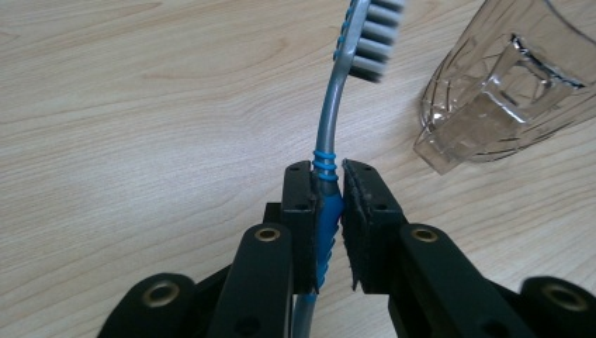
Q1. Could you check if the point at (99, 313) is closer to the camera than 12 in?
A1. yes

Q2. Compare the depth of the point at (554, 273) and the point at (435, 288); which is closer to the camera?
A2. the point at (435, 288)

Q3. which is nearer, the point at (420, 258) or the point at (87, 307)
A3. the point at (420, 258)

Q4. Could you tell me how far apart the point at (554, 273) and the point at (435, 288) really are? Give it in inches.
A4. about 7.2 in

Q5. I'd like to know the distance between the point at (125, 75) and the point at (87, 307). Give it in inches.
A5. about 5.4 in

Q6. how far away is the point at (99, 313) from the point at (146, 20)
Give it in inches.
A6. about 7.3 in

